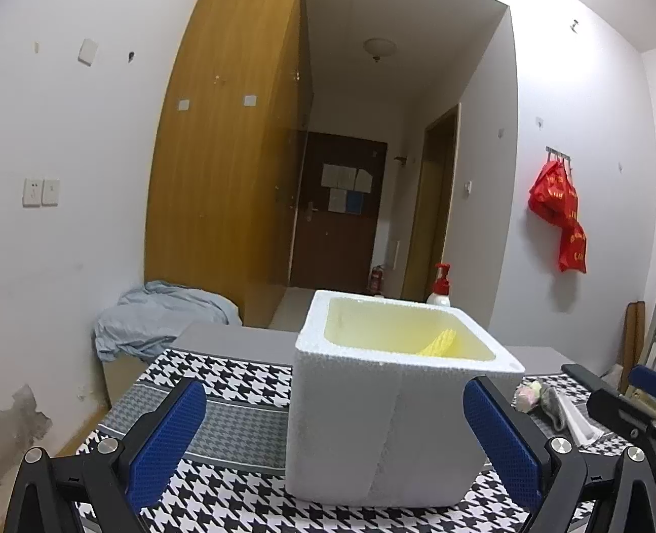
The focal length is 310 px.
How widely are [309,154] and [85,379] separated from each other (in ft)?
11.62

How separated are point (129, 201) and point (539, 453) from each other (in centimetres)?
158.9

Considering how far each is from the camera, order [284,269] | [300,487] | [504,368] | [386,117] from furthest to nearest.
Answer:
[386,117] > [284,269] > [300,487] > [504,368]

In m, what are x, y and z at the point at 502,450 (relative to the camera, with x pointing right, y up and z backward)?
(0.052, -0.054, -0.071)

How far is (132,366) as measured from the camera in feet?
3.31

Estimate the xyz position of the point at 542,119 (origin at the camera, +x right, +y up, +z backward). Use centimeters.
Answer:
(117.0, 83.8, -128.6)

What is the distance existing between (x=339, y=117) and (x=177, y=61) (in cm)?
277.8

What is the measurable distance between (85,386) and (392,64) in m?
3.35

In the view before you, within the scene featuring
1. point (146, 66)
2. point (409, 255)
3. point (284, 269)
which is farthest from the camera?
point (284, 269)

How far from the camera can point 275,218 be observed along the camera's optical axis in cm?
226.8

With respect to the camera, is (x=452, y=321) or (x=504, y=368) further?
(x=452, y=321)

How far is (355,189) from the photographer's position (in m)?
3.92

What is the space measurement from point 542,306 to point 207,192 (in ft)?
6.20

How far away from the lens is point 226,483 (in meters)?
0.23

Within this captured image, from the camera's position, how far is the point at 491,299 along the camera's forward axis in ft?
4.88

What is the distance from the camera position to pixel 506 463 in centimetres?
6.6

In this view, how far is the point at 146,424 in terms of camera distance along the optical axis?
0.07 meters

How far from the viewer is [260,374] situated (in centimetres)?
46.3

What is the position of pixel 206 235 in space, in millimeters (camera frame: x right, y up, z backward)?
(-599, 157, -1464)

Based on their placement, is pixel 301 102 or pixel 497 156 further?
pixel 301 102

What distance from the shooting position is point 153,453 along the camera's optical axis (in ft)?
0.21

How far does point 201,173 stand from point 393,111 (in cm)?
320.9

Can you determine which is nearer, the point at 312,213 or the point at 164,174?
the point at 164,174
